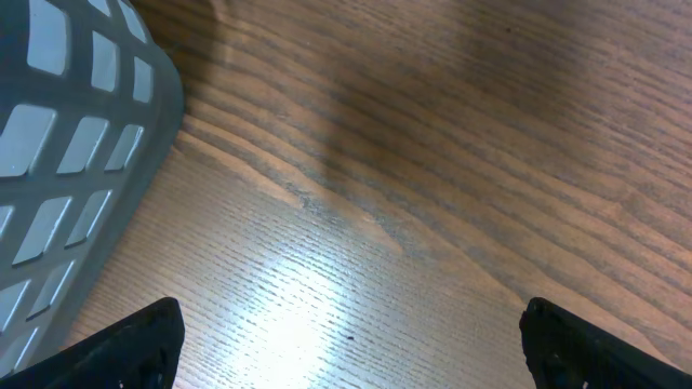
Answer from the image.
So is point (x=404, y=23) further from the camera than 8 centimetres, would you say? Return a boolean.
Answer: true
At what distance from the camera does point (x=157, y=204) appear?
Answer: about 20.1 centimetres
What depth would a depth sensor at the camera report for point (x=318, y=217)?
Answer: about 19.3 centimetres
In three-dimensional space, how far apart are point (x=535, y=77) and point (x=318, y=217)?
Answer: about 13.5 centimetres
What distance is point (x=509, y=365) from the camera at?
Answer: about 18.9 centimetres
From this vantage point, how far off is point (x=226, y=182)?
Answer: about 19.7 centimetres
Range to point (x=535, y=77)?
Answer: about 17.9 centimetres
